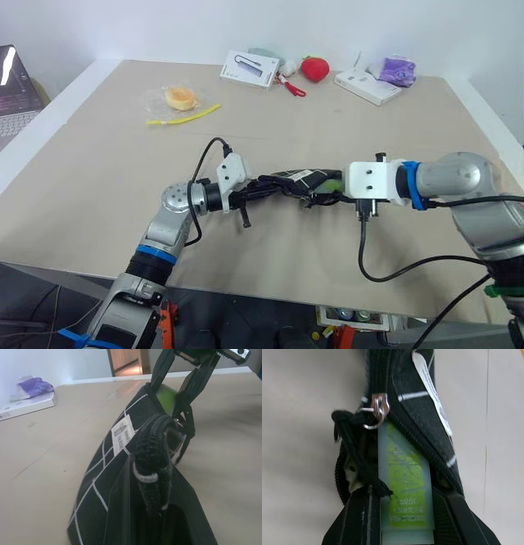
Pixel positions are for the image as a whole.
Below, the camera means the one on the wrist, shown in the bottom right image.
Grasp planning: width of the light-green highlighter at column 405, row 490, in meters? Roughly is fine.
That'd be about 0.02 meters.
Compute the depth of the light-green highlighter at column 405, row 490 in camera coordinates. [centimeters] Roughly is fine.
Looks like 8 centimeters.
